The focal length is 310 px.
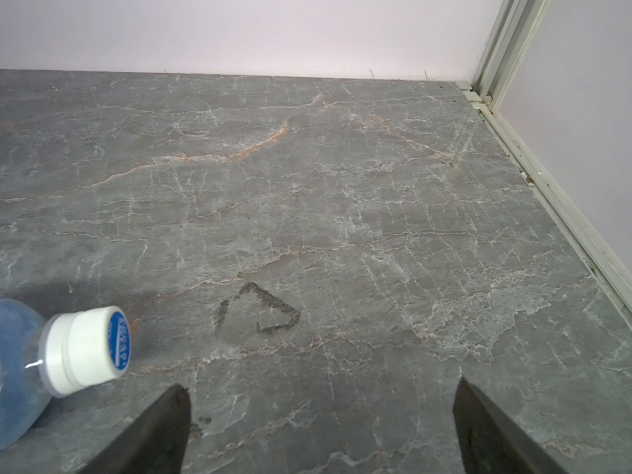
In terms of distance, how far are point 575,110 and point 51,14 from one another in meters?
0.561

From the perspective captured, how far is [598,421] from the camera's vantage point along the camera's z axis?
6.39 inches

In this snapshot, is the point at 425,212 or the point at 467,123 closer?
the point at 425,212

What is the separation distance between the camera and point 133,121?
305 millimetres

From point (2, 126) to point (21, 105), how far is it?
0.037 meters

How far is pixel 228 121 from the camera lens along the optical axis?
0.312 meters

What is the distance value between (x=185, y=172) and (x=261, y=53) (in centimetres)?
21.2

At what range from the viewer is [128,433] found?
0.265 feet

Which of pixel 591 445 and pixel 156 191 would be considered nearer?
pixel 591 445

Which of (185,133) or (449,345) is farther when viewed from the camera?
(185,133)

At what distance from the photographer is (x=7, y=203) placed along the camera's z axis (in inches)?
9.26

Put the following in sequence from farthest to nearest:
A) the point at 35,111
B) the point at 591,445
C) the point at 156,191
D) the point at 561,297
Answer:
the point at 35,111 → the point at 156,191 → the point at 561,297 → the point at 591,445

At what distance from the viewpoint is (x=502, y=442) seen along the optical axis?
0.070m

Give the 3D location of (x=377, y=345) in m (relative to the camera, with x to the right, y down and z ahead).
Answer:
(0.036, 0.058, 0.182)

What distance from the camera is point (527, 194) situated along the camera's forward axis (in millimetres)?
266

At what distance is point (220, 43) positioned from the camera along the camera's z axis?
1.241 feet

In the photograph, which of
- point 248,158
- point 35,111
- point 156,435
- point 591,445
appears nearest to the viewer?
point 156,435

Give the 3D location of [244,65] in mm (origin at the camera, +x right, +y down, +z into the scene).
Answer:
(-91, -207, 396)

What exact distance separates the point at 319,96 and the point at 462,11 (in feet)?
0.669

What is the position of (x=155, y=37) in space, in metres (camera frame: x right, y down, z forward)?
(-0.192, -0.225, 0.370)

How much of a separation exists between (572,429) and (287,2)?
0.428 meters

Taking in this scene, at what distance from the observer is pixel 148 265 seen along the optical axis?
0.208m

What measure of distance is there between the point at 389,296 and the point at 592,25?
30.2 cm
